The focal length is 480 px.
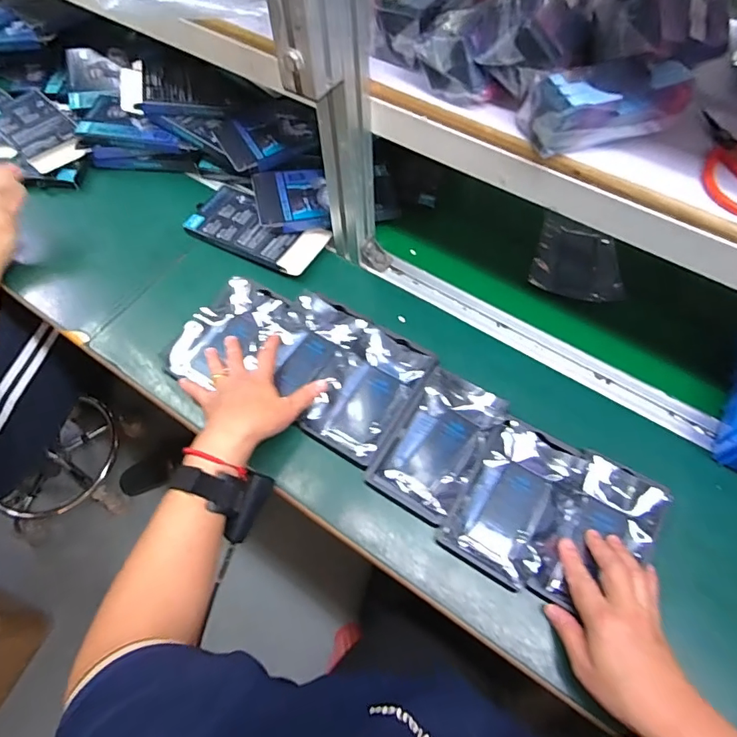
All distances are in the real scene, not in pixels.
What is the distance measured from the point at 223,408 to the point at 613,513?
1.328 ft

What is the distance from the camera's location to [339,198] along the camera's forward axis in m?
0.560

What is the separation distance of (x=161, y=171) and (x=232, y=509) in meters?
0.553

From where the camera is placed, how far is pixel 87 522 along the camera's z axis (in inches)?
47.53

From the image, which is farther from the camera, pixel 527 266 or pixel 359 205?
pixel 527 266

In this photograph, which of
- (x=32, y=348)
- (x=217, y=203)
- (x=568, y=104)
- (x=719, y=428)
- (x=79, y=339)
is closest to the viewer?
(x=568, y=104)

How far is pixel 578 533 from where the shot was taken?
47.0 cm

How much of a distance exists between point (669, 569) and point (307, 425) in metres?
0.396

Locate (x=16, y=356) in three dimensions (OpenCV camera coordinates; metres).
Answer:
(-0.572, -0.020, 0.773)

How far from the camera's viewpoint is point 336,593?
3.400ft

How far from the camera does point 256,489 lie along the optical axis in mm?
475

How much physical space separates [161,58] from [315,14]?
0.479 meters

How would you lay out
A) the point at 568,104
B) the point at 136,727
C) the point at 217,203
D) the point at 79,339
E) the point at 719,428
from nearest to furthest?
the point at 136,727 < the point at 568,104 < the point at 719,428 < the point at 79,339 < the point at 217,203

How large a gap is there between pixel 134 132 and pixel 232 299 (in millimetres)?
321

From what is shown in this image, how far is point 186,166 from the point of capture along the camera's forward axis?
729 millimetres

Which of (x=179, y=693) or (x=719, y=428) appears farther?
(x=719, y=428)

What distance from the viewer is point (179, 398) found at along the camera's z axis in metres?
0.560

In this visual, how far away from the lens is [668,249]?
42.4cm

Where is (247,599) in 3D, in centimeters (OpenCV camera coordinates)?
(-30.5, 58.1, 119.7)

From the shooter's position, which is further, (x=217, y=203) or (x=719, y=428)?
(x=217, y=203)

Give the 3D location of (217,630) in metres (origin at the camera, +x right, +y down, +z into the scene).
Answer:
(-0.359, 0.623, 1.134)

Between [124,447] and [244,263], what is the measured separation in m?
0.844

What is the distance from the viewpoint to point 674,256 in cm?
42.4
